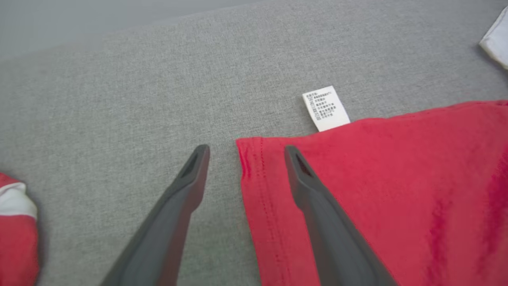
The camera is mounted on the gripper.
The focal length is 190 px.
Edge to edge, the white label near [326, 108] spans three centimetres.
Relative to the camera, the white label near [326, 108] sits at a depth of fifteen centimetres.
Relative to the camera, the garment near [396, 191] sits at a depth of thirteen centimetres.
